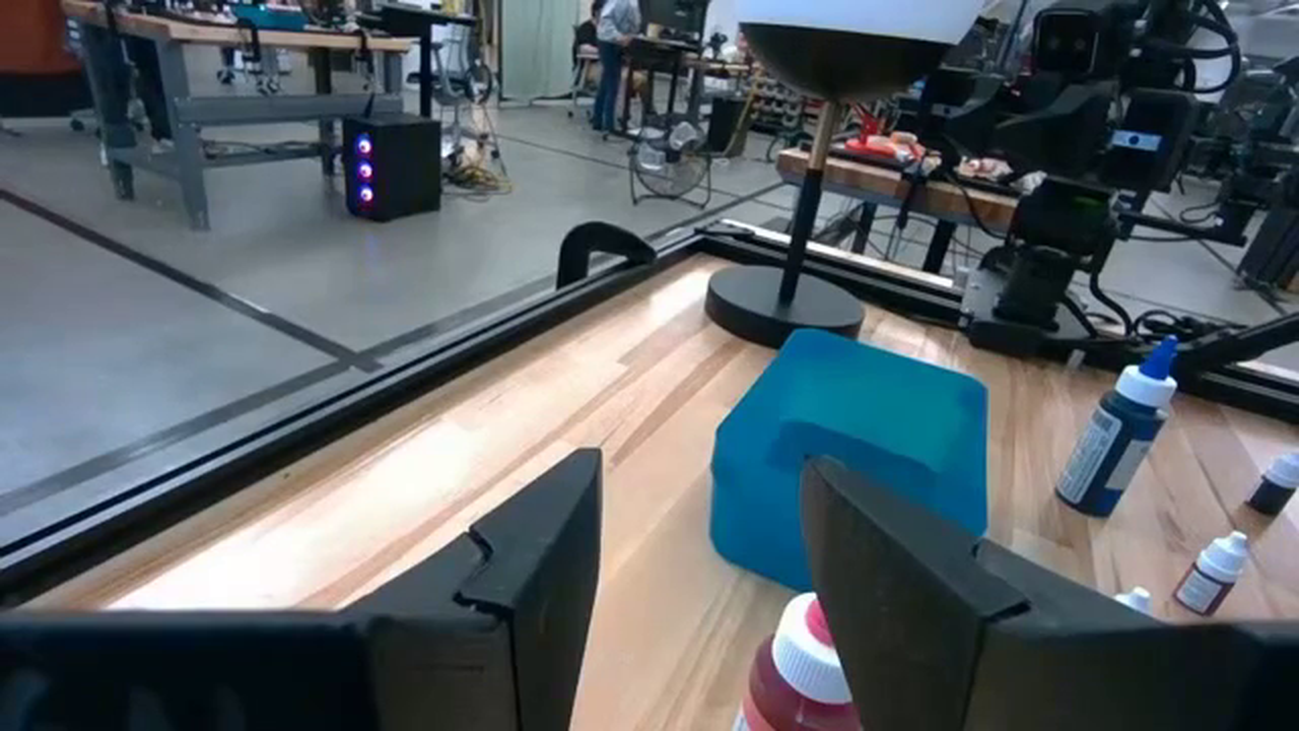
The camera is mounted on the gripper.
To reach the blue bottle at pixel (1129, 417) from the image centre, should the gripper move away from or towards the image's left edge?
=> Away from
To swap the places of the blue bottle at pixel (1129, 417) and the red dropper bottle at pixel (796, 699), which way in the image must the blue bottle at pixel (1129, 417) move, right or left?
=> Left
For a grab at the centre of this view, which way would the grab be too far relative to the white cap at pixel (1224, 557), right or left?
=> Left
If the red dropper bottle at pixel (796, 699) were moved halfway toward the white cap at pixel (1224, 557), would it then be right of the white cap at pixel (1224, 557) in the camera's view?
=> No
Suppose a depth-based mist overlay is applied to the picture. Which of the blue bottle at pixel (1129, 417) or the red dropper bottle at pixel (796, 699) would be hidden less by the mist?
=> The red dropper bottle
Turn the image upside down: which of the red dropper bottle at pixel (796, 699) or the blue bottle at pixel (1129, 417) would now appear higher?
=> The red dropper bottle
